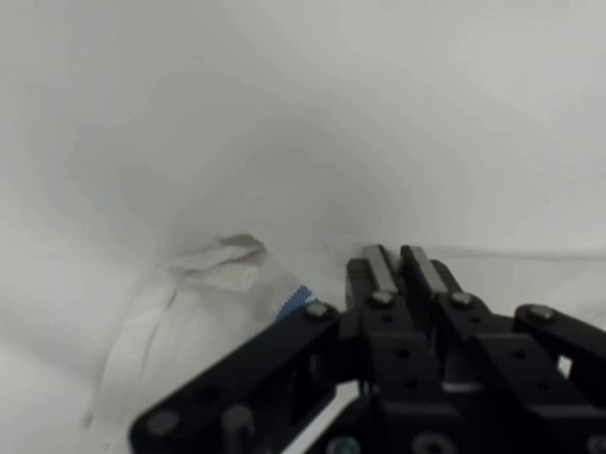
nearer the camera, the spot at pixel (560, 357) or the spot at pixel (174, 132): the spot at pixel (560, 357)
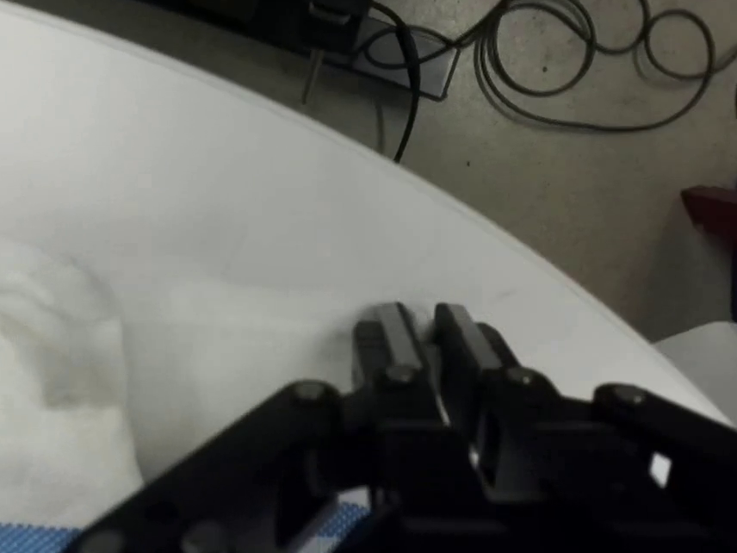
nearer the camera, the spot at pixel (474, 83) or the spot at pixel (372, 369): the spot at pixel (372, 369)
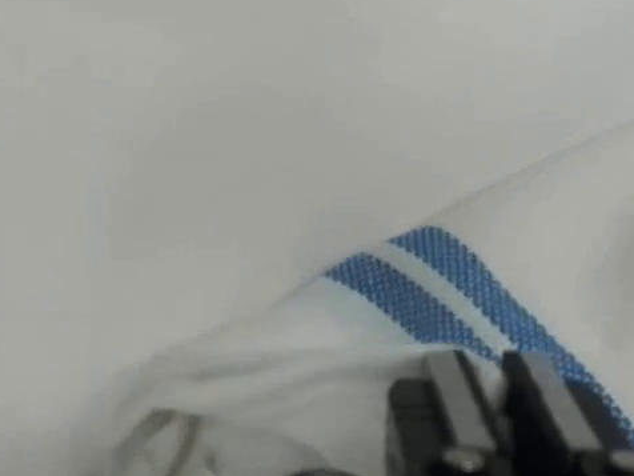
nearer the camera, the spot at pixel (83, 350) or the spot at pixel (517, 447): the spot at pixel (517, 447)
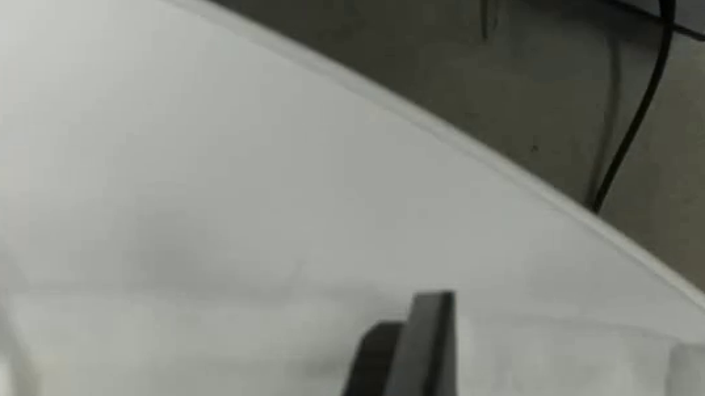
nearer the camera, the spot at pixel (435, 378) or the spot at pixel (584, 127): the spot at pixel (435, 378)
